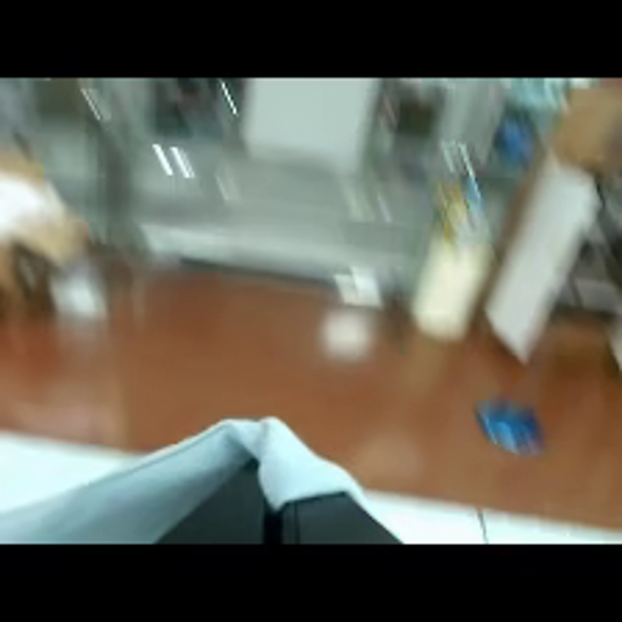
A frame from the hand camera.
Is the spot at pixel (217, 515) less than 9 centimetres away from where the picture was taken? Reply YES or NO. NO
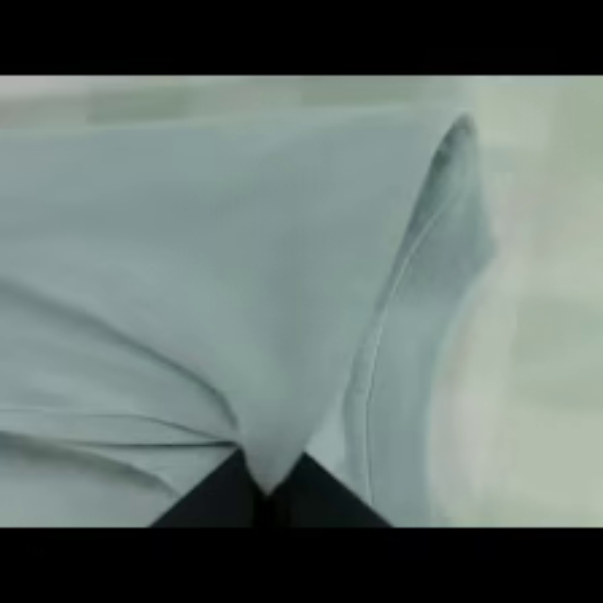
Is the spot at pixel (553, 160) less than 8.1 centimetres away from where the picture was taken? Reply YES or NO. NO
